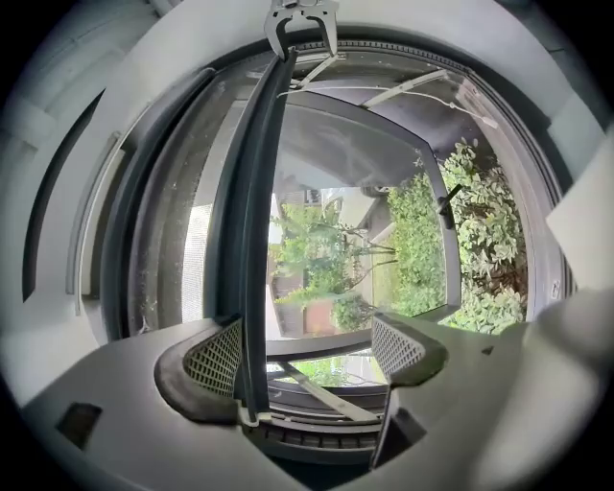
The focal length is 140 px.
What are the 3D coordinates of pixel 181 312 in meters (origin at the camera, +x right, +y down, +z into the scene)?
(-0.225, 0.118, 0.195)

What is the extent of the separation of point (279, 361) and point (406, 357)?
0.216 m

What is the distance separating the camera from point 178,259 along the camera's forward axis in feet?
0.671

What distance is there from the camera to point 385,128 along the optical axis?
14.77 inches

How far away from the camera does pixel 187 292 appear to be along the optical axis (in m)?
0.203

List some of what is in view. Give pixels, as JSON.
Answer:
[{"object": "bar", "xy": [254, 240]}, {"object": "mesh", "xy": [197, 258]}]

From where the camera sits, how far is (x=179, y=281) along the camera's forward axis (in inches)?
7.94

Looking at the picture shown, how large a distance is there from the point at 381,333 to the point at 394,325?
13 mm

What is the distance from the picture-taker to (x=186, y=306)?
19.9cm

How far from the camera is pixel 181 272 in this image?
8.03 inches

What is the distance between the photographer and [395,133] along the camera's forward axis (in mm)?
390

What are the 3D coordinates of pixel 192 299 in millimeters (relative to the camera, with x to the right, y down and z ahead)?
(-203, 94, 204)

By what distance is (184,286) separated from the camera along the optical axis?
0.203 meters
